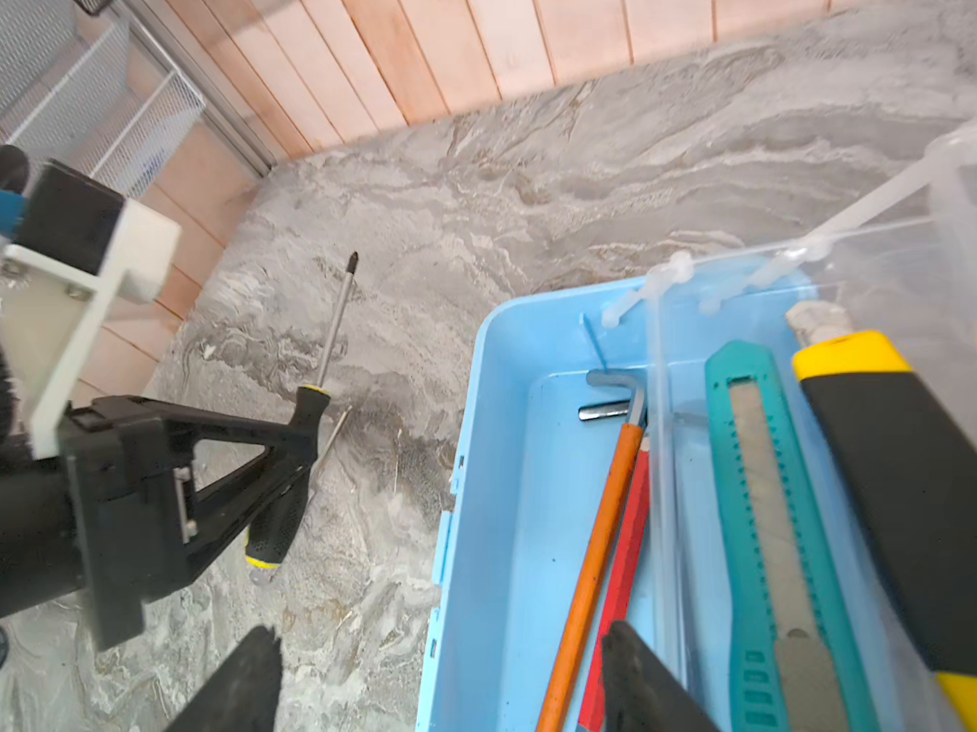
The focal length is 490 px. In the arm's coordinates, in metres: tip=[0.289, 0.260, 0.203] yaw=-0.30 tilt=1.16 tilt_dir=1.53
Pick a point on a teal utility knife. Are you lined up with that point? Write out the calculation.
Teal utility knife: pixel (762, 550)
Going straight down, the gripper lands at: (628, 706)
Error right in the image ~ 0.069 m
Error up in the image ~ 0.035 m
Image right, in the arm's axes = (cos(yaw), sin(yaw)) = (cos(-0.30), sin(-0.30)) = (0.955, -0.296)
Image up, in the arm's axes = (-sin(yaw), cos(yaw)) = (0.296, 0.955)
Move = error right * image right + error up * image up = 0.069 * (0.955, -0.296) + 0.035 * (0.296, 0.955) = (0.076, 0.013) m
Goal = tip + move = (0.289, 0.260) + (0.076, 0.013) = (0.365, 0.273) m
Length of the move = sqrt(0.076**2 + 0.013**2) = 0.077 m
Lined up (within 0.02 m)? 0.077 >= 0.02, so no
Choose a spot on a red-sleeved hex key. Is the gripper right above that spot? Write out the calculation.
Red-sleeved hex key: pixel (622, 550)
Going straight down, the gripper lands at: (628, 706)
Error right in the image ~ 0.015 m
Error up in the image ~ 0.060 m
Image right, in the arm's axes = (cos(yaw), sin(yaw)) = (cos(-0.30), sin(-0.30)) = (0.955, -0.296)
Image up, in the arm's axes = (-sin(yaw), cos(yaw)) = (0.296, 0.955)
Move = error right * image right + error up * image up = 0.015 * (0.955, -0.296) + 0.060 * (0.296, 0.955) = (0.032, 0.053) m
Goal = tip + move = (0.289, 0.260) + (0.032, 0.053) = (0.321, 0.313) m
Length of the move = sqrt(0.032**2 + 0.053**2) = 0.062 m
Lined up (within 0.02 m)? 0.062 >= 0.02, so no
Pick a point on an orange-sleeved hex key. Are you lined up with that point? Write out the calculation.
Orange-sleeved hex key: pixel (586, 573)
Going straight down, the gripper lands at: (628, 706)
Error right in the image ~ -0.005 m
Error up in the image ~ 0.053 m
Image right, in the arm's axes = (cos(yaw), sin(yaw)) = (cos(-0.30), sin(-0.30)) = (0.955, -0.296)
Image up, in the arm's axes = (-sin(yaw), cos(yaw)) = (0.296, 0.955)
Move = error right * image right + error up * image up = -0.005 * (0.955, -0.296) + 0.053 * (0.296, 0.955) = (0.011, 0.052) m
Goal = tip + move = (0.289, 0.260) + (0.011, 0.052) = (0.300, 0.312) m
Length of the move = sqrt(0.011**2 + 0.052**2) = 0.053 m
Lined up (within 0.02 m)? 0.053 >= 0.02, so no
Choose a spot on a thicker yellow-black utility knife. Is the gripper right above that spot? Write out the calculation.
Thicker yellow-black utility knife: pixel (943, 512)
Going straight down, the gripper lands at: (628, 706)
Error right in the image ~ 0.115 m
Error up in the image ~ 0.035 m
Image right, in the arm's axes = (cos(yaw), sin(yaw)) = (cos(-0.30), sin(-0.30)) = (0.955, -0.296)
Image up, in the arm's axes = (-sin(yaw), cos(yaw)) = (0.296, 0.955)
Move = error right * image right + error up * image up = 0.115 * (0.955, -0.296) + 0.035 * (0.296, 0.955) = (0.120, -0.001) m
Goal = tip + move = (0.289, 0.260) + (0.120, -0.001) = (0.409, 0.259) m
Length of the move = sqrt(0.120**2 + (-0.001)**2) = 0.120 m
Lined up (within 0.02 m)? 0.120 >= 0.02, so no
